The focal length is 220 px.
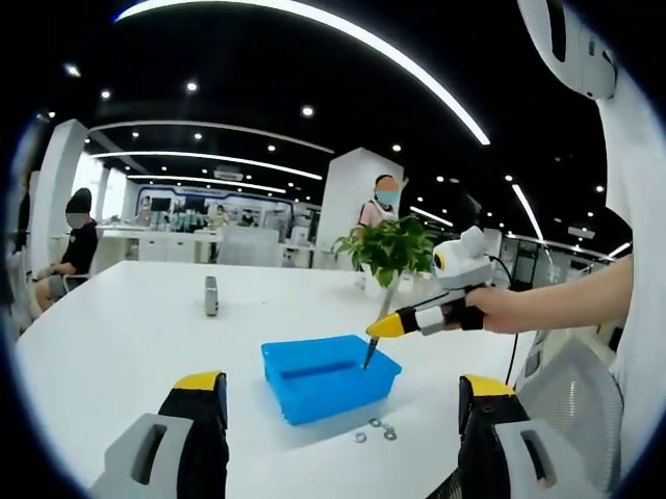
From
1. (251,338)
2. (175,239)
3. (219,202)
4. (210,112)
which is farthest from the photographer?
(219,202)

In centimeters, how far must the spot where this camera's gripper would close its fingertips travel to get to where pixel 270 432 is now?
16.4

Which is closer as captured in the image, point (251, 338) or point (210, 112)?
point (251, 338)

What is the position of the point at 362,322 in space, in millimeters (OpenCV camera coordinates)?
(50, 142, 581)

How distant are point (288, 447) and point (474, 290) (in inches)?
11.13

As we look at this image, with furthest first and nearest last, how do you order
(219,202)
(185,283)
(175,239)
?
(219,202) → (175,239) → (185,283)

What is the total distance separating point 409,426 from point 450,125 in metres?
2.984

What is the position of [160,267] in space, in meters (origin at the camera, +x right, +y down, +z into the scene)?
(-0.792, -0.011, 0.704)

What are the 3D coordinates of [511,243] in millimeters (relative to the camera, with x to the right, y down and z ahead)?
(4120, -651, 4244)

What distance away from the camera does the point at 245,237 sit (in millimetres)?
1615

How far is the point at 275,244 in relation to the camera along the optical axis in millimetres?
1782

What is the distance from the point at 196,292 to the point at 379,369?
56.5 cm

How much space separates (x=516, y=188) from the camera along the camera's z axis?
8.229ft

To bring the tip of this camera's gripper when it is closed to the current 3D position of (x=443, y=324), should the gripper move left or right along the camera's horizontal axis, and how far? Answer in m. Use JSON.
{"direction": "right", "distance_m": 0.121}

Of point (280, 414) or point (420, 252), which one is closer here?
point (280, 414)

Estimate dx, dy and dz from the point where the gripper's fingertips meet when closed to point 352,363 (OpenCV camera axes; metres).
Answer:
(0.010, 0.103, 0.242)

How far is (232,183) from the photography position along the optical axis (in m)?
4.412

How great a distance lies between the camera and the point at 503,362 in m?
0.394

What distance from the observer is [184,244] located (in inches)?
79.98

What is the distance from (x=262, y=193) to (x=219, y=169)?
4.236ft

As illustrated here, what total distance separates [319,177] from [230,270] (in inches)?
178.33

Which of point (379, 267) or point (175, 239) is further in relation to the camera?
point (175, 239)

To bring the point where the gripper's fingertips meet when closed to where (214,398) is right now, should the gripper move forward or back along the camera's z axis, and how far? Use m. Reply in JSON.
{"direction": "back", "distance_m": 0.047}

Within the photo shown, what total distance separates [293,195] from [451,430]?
534.6cm

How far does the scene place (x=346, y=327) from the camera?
529mm

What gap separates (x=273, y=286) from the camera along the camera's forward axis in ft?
2.570

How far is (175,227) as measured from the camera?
12.579ft
